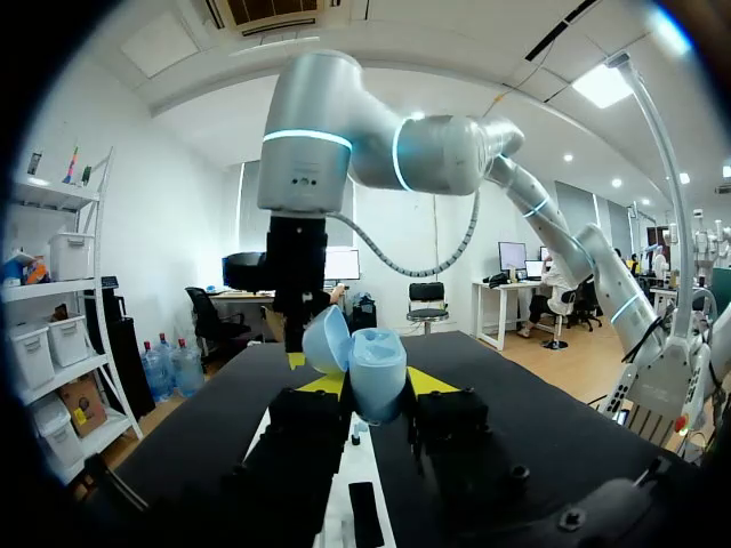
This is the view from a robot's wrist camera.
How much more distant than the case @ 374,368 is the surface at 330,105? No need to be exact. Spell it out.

Eight centimetres

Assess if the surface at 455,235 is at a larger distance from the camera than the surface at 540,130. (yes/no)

Yes

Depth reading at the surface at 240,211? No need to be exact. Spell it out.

Two hundred seventy-two centimetres

